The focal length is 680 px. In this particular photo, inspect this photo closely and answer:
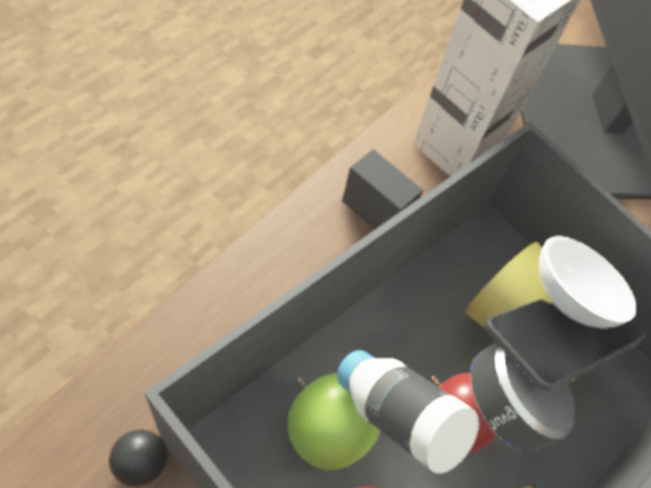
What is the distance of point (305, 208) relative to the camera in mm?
651

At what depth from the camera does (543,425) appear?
0.47 metres

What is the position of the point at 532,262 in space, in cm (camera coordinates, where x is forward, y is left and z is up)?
(54.3, -17.0, -1.5)

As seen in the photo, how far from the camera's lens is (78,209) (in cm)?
169.9

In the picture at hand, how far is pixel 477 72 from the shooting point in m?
0.58

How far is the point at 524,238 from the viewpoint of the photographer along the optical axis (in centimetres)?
65.8

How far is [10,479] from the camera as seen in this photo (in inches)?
19.97

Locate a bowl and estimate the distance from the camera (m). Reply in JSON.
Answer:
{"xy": [584, 284], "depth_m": 0.546}

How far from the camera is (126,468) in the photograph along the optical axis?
1.588ft

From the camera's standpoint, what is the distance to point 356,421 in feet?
1.57

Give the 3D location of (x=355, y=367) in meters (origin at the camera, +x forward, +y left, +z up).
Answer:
(0.469, -0.021, -0.086)

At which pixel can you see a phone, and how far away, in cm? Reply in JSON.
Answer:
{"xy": [557, 342], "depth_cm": 49.7}
